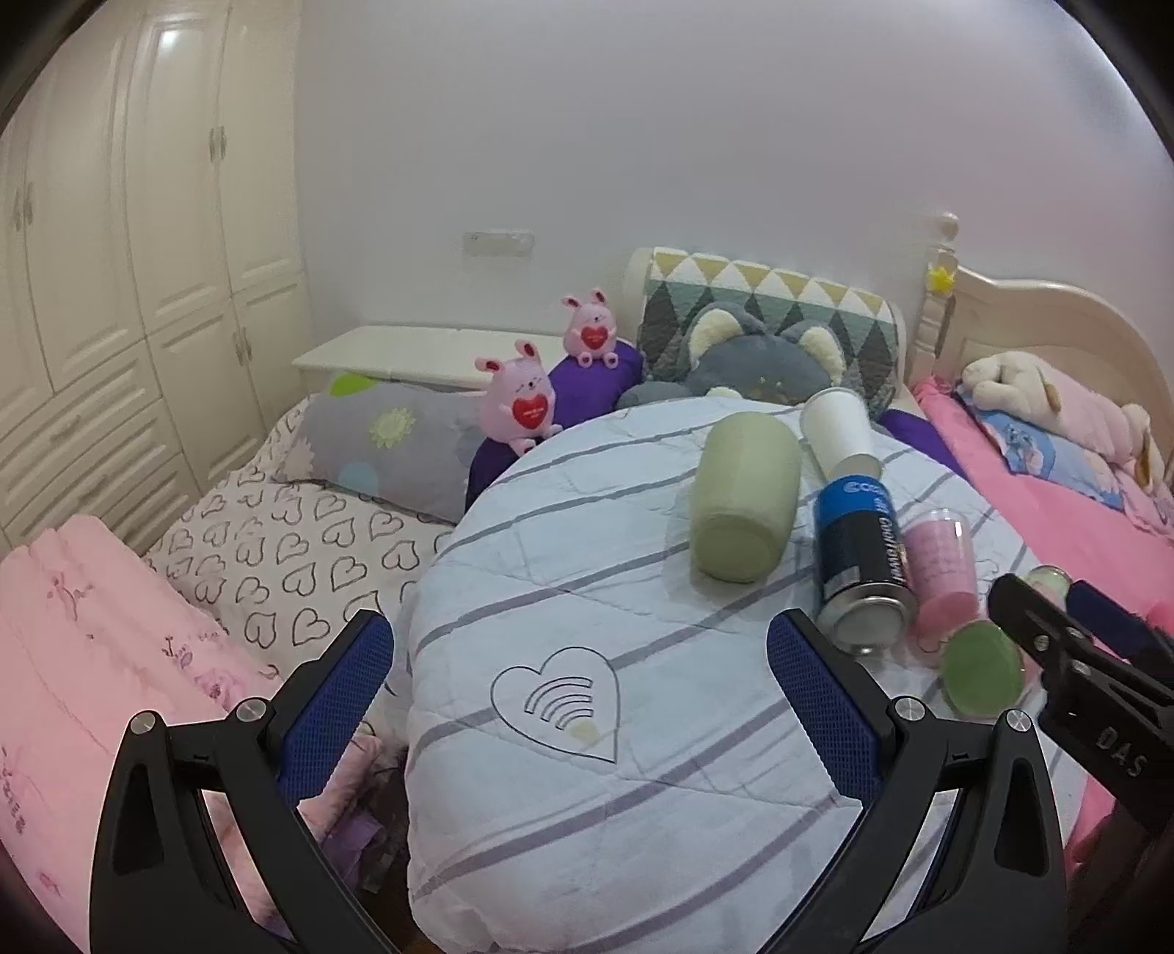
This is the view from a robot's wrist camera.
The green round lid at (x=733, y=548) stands 0.046 metres high.
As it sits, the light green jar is 0.069 metres tall.
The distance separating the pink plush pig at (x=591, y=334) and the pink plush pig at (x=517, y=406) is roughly 0.360 metres.
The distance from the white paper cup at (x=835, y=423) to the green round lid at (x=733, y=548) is 0.191 metres.
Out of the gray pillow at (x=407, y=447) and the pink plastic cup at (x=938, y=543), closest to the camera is the pink plastic cup.
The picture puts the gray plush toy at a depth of 0.901 metres.
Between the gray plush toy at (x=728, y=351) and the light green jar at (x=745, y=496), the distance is 0.743 metres.
